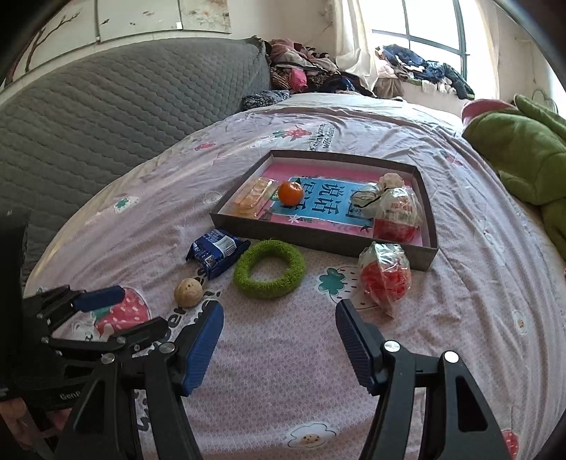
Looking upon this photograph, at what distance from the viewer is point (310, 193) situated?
34.6cm

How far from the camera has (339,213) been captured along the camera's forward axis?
0.301 metres

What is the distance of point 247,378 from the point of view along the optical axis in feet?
0.501

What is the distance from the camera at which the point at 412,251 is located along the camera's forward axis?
0.208 metres

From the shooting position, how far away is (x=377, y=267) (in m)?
0.170

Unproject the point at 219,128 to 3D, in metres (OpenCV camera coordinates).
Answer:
(-0.237, -0.455, 0.718)

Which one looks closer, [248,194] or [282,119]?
[248,194]

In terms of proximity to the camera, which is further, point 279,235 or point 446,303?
point 279,235

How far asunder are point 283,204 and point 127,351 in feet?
0.944

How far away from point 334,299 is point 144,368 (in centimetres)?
17.3

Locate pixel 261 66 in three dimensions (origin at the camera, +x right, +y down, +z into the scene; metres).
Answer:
(-0.149, -1.384, 1.230)

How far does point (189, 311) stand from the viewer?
0.215 m

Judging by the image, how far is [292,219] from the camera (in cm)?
30.6

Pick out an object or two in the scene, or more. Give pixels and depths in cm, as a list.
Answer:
- drawstring pouch [370,198]: 28.1 cm
- red-filled plastic packet [398,219]: 20.9 cm
- mandarin [291,193]: 31.0 cm
- wrapped pastry [253,195]: 31.6 cm
- shallow grey box [318,244]: 25.3 cm

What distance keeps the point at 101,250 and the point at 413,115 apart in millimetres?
1310

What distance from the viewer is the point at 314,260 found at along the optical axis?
9.66 inches

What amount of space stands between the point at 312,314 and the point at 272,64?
2.030 m

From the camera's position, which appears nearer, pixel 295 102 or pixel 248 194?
pixel 248 194
